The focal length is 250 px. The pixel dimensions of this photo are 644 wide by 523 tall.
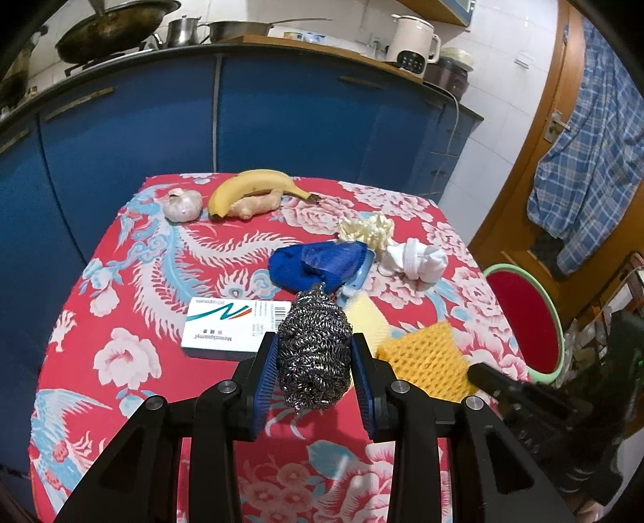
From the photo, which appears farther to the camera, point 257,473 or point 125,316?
point 125,316

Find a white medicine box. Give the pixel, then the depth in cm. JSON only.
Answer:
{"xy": [229, 326], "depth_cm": 18.8}

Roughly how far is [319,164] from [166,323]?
1.997ft

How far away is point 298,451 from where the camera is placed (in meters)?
0.148

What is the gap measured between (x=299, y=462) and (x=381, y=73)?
819 millimetres

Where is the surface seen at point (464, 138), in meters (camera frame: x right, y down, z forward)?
(0.768, -0.713, 0.979)

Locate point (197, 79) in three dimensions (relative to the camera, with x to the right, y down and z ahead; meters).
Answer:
(-0.227, -0.375, 0.325)

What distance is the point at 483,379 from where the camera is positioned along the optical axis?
0.158 m

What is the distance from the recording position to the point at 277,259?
0.251 m

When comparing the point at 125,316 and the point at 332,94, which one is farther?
the point at 332,94

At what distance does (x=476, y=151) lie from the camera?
1010 mm

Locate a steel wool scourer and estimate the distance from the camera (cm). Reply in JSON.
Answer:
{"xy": [314, 354], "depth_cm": 10.4}

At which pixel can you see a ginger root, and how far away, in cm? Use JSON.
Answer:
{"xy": [257, 205], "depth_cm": 31.4}

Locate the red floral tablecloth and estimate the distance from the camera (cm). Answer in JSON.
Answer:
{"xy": [133, 281], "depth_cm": 21.7}

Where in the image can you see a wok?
[112,31]

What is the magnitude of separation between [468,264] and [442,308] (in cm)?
13.3

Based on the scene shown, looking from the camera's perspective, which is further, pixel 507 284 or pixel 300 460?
pixel 507 284

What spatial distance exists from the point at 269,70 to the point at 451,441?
23.79 inches

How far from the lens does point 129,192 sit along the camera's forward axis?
1.307 feet

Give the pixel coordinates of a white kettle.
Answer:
(412, 42)

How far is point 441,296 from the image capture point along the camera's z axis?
281 millimetres

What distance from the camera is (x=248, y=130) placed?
478mm

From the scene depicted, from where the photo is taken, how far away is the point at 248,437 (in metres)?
0.063
